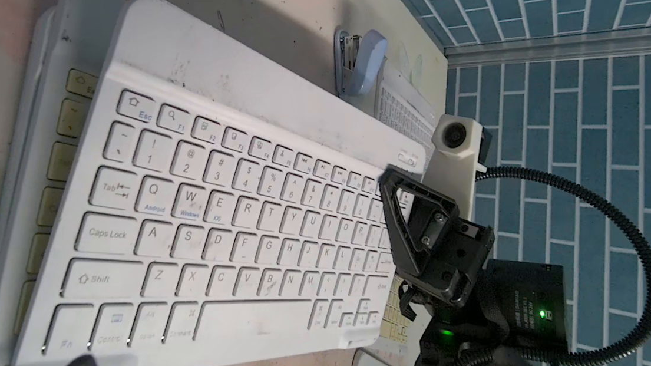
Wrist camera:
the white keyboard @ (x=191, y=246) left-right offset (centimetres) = 4.7 left
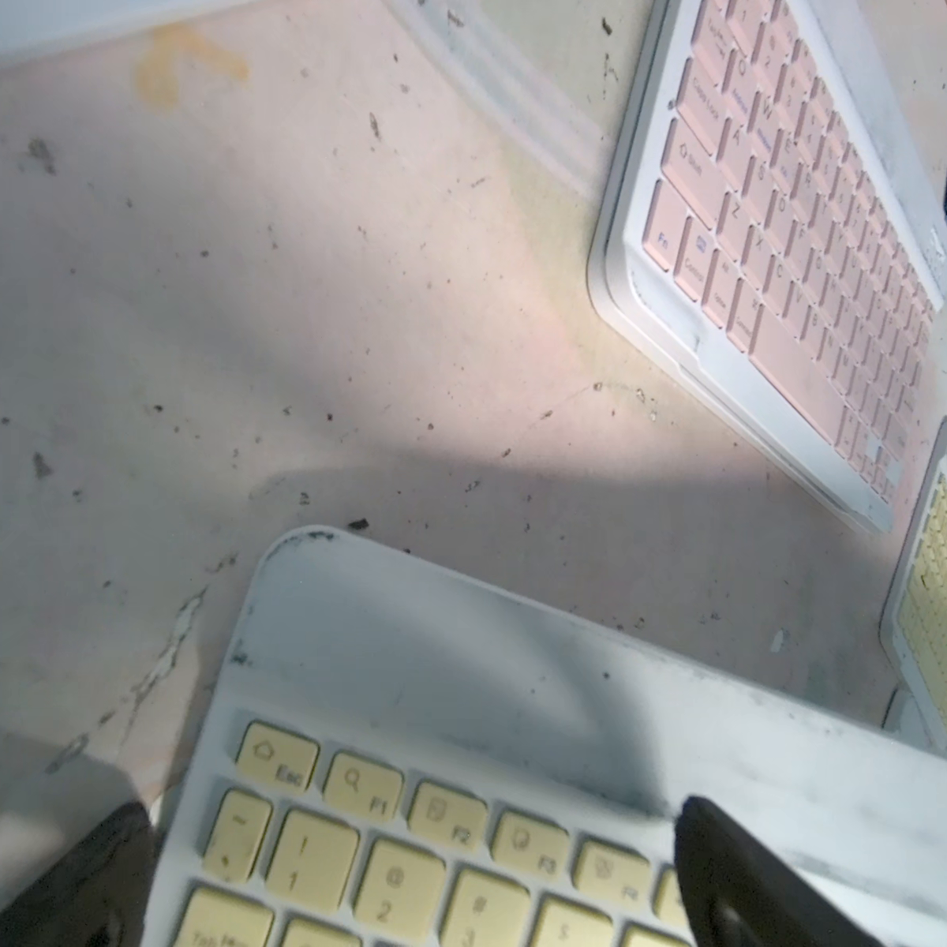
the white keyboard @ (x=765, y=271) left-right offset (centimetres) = 12.0 right
